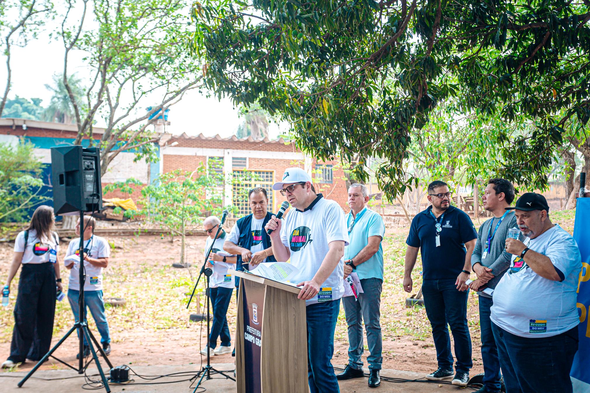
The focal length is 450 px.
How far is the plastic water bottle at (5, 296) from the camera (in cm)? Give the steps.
Edge pixels: (6, 285), (4, 306)
Actual span ≈ 29.1 cm
Span in pixels = √((6 - 4)² + (306 - 285)²) = 21 px
Distance from the camera = focal length × actual span / span in pixels = 450 × 29.1 / 21 = 623.6 cm
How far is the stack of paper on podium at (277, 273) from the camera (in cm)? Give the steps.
Edge pixels: (249, 272), (295, 284)
Actual span ≈ 36.1 cm
Span in pixels = √((295 - 249)² + (284 - 272)²) = 48 px
Distance from the camera = focal length × actual span / span in pixels = 450 × 36.1 / 48 = 338.4 cm
